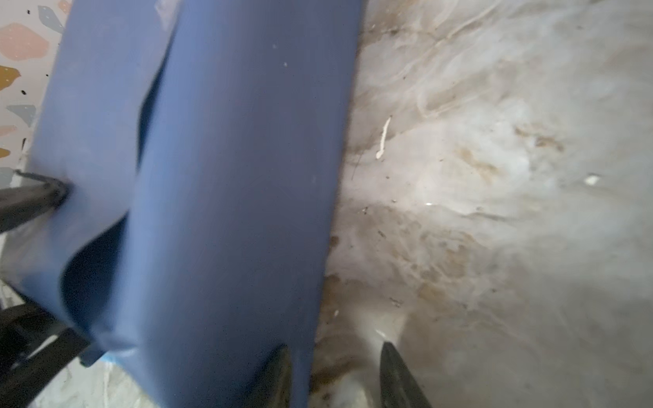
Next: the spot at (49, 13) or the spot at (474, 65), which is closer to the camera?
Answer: The spot at (474, 65)
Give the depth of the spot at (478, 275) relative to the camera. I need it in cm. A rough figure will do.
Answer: 9 cm
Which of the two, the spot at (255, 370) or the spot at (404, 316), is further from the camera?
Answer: The spot at (404, 316)
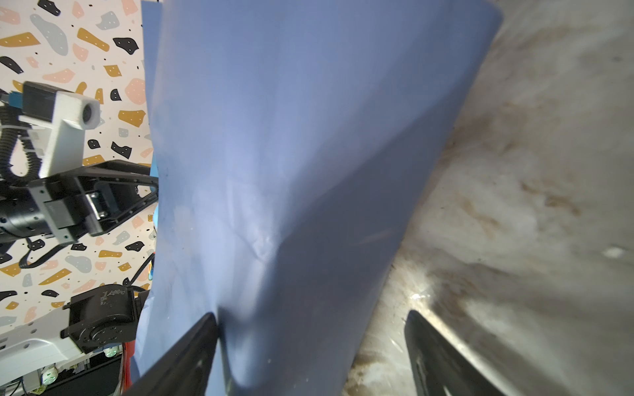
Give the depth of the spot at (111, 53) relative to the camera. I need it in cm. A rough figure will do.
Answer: 50 cm
